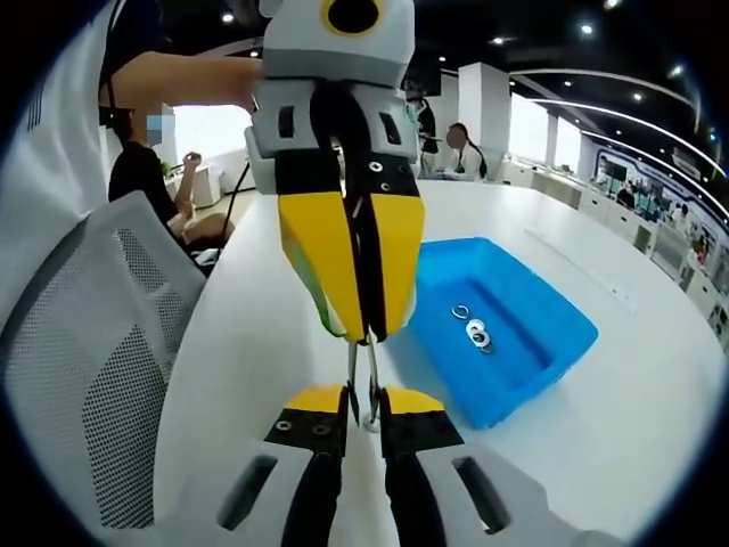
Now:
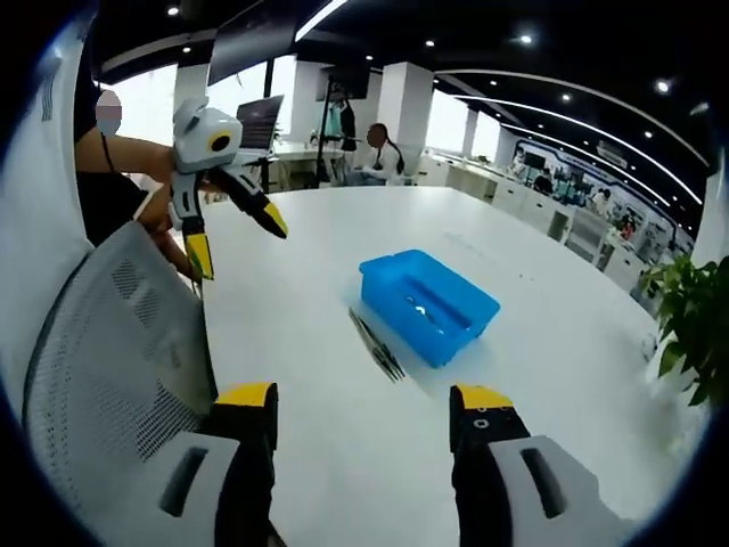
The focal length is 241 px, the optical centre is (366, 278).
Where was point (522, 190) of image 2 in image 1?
[606, 202]
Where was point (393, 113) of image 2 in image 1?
[473, 116]
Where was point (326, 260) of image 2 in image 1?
hidden
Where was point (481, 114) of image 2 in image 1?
[561, 120]
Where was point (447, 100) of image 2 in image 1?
[526, 105]
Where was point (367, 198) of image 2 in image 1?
[439, 191]
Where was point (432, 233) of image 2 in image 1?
[511, 230]
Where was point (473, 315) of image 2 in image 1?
[557, 345]
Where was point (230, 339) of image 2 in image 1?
[210, 327]
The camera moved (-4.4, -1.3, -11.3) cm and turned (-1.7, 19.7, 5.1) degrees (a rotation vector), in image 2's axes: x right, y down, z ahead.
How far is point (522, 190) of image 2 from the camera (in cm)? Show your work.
Match in image 1: (606, 202)
Lens distortion: too large to triangulate
Depth by eye ≈ 214.8 cm
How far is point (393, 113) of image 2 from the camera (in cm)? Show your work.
Match in image 1: (473, 116)
Lens distortion: too large to triangulate
Depth by eye ≈ 357.0 cm
